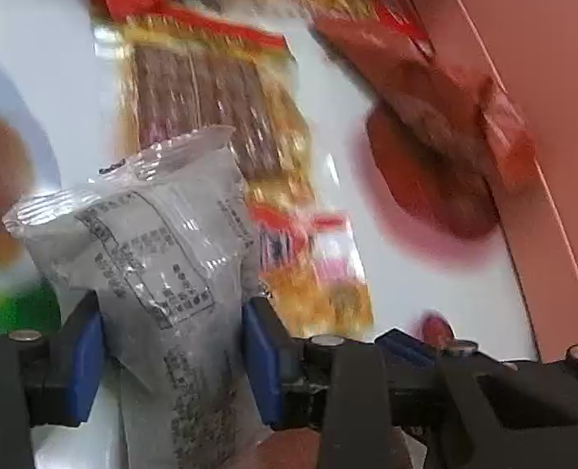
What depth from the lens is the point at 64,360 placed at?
0.332 feet

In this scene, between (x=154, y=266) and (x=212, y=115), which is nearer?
(x=154, y=266)

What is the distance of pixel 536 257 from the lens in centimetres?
27.4

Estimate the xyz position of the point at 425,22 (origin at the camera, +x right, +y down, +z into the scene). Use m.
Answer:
(0.087, -0.127, 0.353)

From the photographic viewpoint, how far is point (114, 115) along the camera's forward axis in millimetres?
198

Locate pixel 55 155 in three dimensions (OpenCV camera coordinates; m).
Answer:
(-0.072, -0.024, 0.178)

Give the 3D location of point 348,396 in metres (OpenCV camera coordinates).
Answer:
(0.009, 0.024, 0.089)

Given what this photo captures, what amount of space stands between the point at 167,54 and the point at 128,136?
4.6 cm

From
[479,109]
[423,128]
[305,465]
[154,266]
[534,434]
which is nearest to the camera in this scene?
[534,434]

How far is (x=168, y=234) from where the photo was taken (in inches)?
5.45

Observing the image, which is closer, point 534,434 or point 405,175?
point 534,434

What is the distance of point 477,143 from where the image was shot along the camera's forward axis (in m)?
0.261

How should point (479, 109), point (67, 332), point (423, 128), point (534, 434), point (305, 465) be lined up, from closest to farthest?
point (534, 434) → point (67, 332) → point (305, 465) → point (479, 109) → point (423, 128)

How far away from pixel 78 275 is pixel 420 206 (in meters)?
0.173

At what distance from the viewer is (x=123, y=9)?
0.214m

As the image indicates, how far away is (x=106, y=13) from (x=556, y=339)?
9.37 inches

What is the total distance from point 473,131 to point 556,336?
101 millimetres

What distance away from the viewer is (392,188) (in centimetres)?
26.2

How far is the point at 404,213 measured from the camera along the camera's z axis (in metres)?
0.257

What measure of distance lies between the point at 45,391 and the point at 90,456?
5.5cm

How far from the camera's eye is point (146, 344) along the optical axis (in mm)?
132

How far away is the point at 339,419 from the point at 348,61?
0.235 metres

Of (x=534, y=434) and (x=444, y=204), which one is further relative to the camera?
(x=444, y=204)
